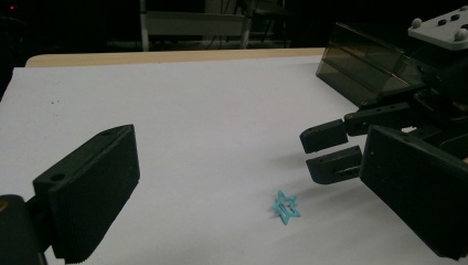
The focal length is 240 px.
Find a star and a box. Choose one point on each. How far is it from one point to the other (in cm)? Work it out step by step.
Star: at (286, 208), depth ≈ 22.7 cm
Box: at (364, 71), depth ≈ 38.5 cm
Gap in the image plane ≈ 23.5 cm
Depth gap = 38.5 − 22.7 = 15.8 cm
Distance = √(gap in the image plane² + depth gap²) = √(23.5² + 15.8²) = 28.3 cm
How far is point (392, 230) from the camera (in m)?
0.226
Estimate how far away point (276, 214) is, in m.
0.221
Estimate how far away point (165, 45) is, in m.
1.988
